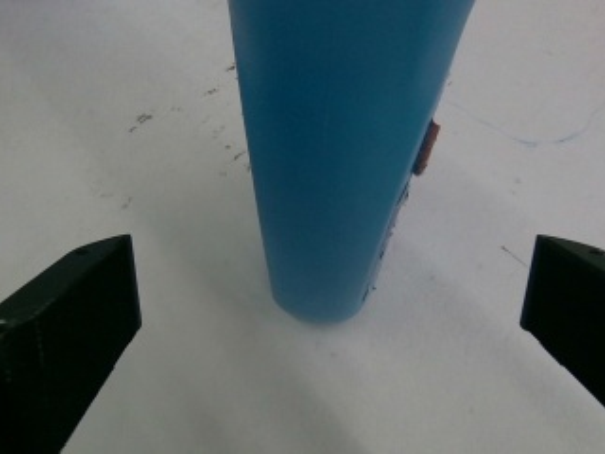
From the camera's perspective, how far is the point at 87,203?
213mm

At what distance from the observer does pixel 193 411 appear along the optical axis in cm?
16.6

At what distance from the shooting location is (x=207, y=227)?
8.12 inches

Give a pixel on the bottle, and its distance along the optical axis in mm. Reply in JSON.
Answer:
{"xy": [337, 142], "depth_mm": 79}

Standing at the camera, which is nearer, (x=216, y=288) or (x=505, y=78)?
(x=216, y=288)

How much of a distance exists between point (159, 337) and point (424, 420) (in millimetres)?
117

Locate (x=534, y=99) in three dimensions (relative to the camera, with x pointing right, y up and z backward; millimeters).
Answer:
(138, 76, -247)

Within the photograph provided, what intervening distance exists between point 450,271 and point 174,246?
13.3 centimetres

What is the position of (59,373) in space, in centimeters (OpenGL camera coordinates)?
(-4.0, -2.4, -6.6)

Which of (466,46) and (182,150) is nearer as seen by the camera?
(182,150)

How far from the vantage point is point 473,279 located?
193 millimetres

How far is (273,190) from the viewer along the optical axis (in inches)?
3.92

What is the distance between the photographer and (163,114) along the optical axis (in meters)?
0.242

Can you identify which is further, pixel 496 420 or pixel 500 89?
pixel 500 89

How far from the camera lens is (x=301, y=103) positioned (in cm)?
7.2

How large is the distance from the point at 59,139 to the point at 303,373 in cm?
19.1

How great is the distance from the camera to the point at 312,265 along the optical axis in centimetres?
12.4

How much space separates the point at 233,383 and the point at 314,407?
0.115ft
